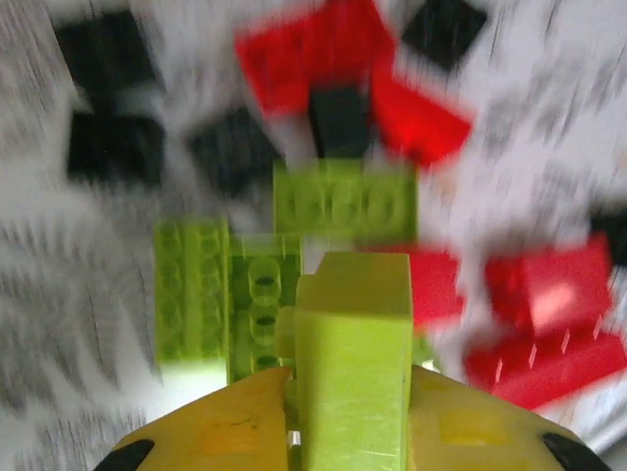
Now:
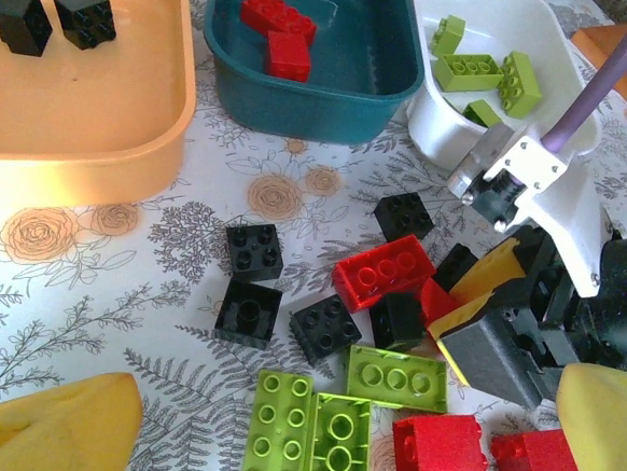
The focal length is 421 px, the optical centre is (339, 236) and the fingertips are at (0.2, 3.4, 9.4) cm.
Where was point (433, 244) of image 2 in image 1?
out of view
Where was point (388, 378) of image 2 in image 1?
[332, 205]
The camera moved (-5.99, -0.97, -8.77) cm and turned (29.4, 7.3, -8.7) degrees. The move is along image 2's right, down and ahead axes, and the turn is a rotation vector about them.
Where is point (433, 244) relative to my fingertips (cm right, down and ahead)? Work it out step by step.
In image 1: out of view, so can't triangulate
Estimated depth ~ 32.7 cm
Right of the camera = (x - centre x) * depth / focal length = (433 - 339) * 32.7 / 421 = 7.3 cm
Down from the camera = (y - centre y) * depth / focal length = (244 - 236) * 32.7 / 421 = 0.6 cm
From the fingertips = (right, down, depth) - fingertips = (7.3, 0.6, 32.7) - (0.2, 3.4, 9.4) = (7.1, -2.8, 23.3) cm
If I closed now, would that point be between the fingertips? no
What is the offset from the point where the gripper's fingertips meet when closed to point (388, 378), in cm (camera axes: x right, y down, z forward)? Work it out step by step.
In image 1: (332, 205)
Lens distortion: small
With the camera's turn undone = (332, 205) rotated by (-29.4, -7.3, 8.7) degrees = (261, 429)
Parallax in x = 261 - 388 = -127 px
Pixels from centre = 261 - 339 = -78 px
Depth = (focal length * move right - pixels from centre * move ahead) / parallax = (421 * (-5.99) - (-78) * (-8.77)) / (-127) = (-2521.79 - 684.06) / (-127) = -3205.85 / (-127) = 25.2 cm
Right of the camera = (x - centre x) * depth / focal length = (388 - 339) * 25.2 / 421 = 2.9 cm
Down from the camera = (y - centre y) * depth / focal length = (378 - 236) * 25.2 / 421 = 8.5 cm
From the fingertips = (right, down, depth) - fingertips = (2.9, 8.5, 25.2) - (0.2, 3.4, 9.4) = (2.7, 5.1, 15.8) cm
If I closed now, would that point be between the fingertips? no
